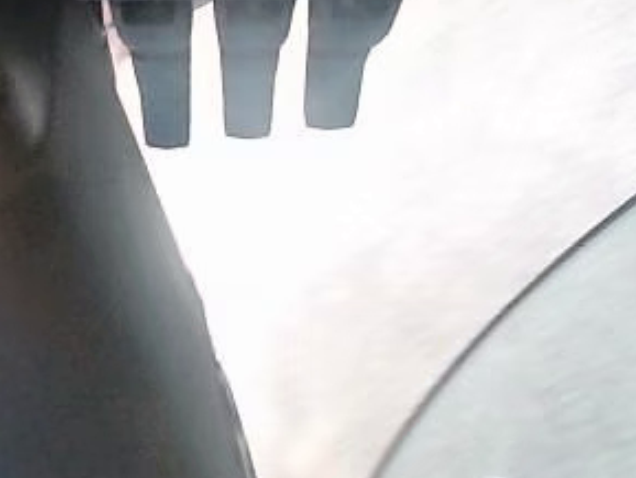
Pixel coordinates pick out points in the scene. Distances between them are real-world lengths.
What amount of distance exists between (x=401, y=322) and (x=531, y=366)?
0.188 meters

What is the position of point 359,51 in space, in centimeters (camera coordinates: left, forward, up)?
(-0.7, 11.9, 3.4)

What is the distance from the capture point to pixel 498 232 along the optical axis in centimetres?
72.7

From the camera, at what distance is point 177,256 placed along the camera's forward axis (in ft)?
0.244

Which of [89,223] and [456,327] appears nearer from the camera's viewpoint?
[89,223]

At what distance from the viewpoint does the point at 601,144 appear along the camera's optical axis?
0.648 meters

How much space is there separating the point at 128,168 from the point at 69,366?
0.020m

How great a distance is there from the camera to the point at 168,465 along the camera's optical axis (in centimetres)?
7.4

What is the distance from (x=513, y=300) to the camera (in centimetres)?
69.3

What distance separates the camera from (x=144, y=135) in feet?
0.431

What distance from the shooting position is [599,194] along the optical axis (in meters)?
0.639

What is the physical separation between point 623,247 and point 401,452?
322 mm

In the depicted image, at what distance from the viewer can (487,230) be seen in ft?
2.423

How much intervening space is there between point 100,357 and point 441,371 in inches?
28.14

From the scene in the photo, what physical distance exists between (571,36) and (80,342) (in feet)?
2.374

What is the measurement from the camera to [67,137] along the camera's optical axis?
0.054 m

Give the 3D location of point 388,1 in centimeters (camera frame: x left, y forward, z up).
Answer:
(-1.1, 10.5, 3.8)

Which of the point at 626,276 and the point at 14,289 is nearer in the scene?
the point at 14,289

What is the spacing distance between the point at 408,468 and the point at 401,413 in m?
0.058

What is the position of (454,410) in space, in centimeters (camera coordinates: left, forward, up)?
(-13.2, 72.4, -16.9)
